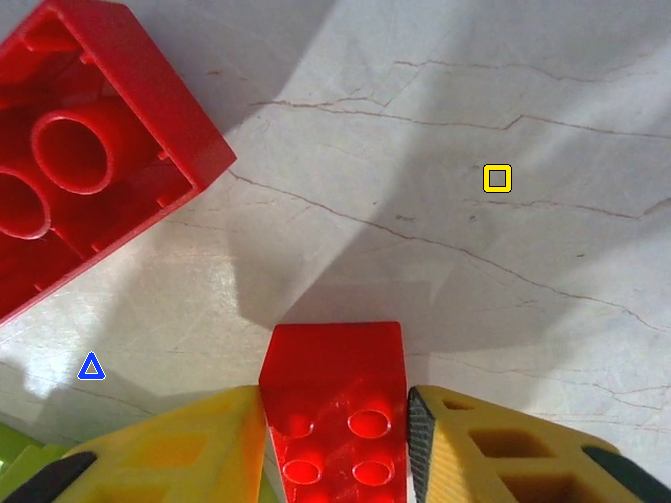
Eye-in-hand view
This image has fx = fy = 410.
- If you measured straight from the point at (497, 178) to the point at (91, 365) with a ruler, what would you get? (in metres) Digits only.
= 0.117
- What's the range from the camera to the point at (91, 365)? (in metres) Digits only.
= 0.117
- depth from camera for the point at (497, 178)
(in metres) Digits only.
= 0.083
